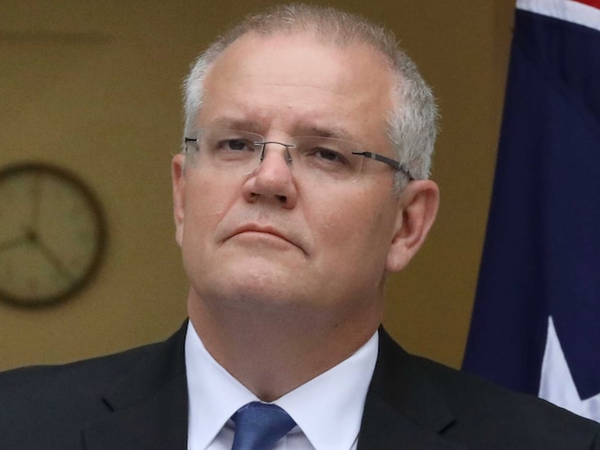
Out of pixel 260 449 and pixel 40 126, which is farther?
pixel 40 126

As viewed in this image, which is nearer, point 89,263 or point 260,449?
point 260,449

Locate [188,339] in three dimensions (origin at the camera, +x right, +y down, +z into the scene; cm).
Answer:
(-20, 21, 408)

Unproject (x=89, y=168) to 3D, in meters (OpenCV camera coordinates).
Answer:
(-0.93, -0.25, 9.90)

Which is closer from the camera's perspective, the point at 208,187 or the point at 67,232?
the point at 208,187

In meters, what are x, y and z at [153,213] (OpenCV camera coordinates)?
(-0.64, -0.05, 9.81)

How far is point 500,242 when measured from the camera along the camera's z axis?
5826 millimetres

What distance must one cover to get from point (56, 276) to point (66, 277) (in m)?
0.05

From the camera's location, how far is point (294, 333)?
384 centimetres

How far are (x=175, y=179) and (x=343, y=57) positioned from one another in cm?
51

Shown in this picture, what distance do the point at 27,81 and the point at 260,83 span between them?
6.03 m

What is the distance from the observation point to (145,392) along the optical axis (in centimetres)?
397

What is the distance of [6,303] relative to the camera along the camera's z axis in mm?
9818

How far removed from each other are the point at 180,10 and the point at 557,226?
4294 mm

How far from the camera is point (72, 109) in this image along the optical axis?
32.2 ft

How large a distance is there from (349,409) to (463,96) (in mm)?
5411

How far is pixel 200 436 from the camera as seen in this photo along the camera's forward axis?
3.82 meters

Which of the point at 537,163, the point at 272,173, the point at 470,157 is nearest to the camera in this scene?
the point at 272,173

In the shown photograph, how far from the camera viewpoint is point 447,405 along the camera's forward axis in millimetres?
4089

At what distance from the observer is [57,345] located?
31.9 feet

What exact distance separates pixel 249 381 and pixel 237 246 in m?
0.34

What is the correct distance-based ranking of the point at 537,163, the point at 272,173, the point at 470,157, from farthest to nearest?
the point at 470,157 > the point at 537,163 > the point at 272,173

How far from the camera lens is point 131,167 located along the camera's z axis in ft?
32.2
